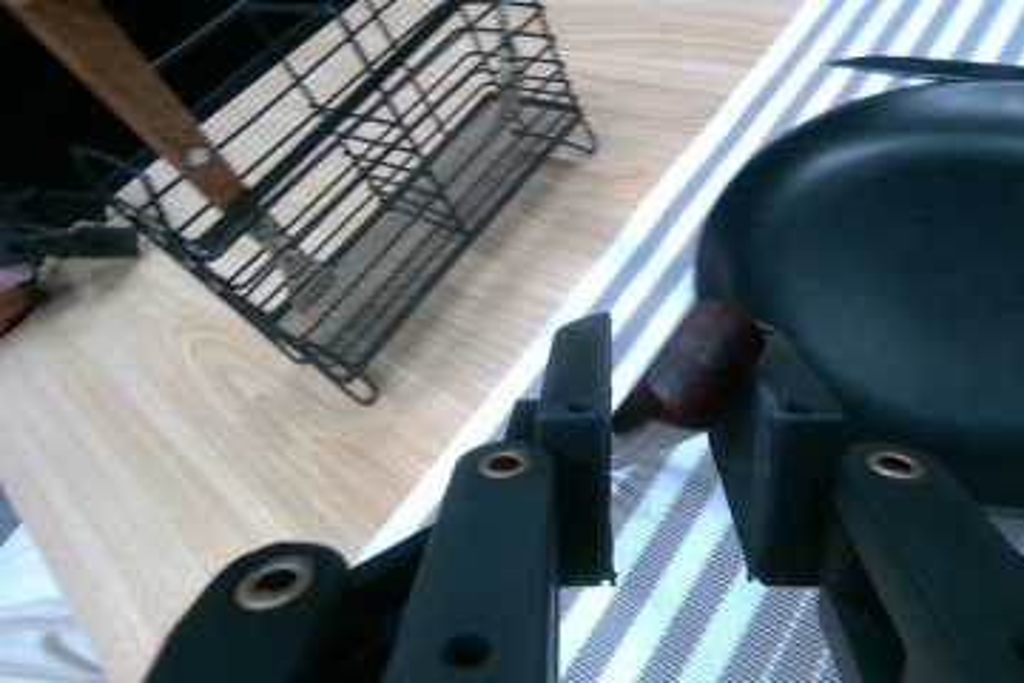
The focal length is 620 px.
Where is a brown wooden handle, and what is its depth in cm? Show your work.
Pixel: (166, 120)
Edge pixels: (110, 110), (151, 67)
Apparent span = √((151 − 110)² + (110 − 67)²) = 59 px
Actual span ≈ 1.7 cm
Distance from the camera = focal length × actual span ÷ apparent span = 620 × 1.7 ÷ 59 = 17.9 cm
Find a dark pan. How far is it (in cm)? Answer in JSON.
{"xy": [957, 234], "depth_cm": 26.4}
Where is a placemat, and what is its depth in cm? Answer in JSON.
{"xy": [689, 624], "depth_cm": 21.2}
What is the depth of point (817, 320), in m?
0.26
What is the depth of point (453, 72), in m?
0.51
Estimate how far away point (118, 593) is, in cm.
29.2
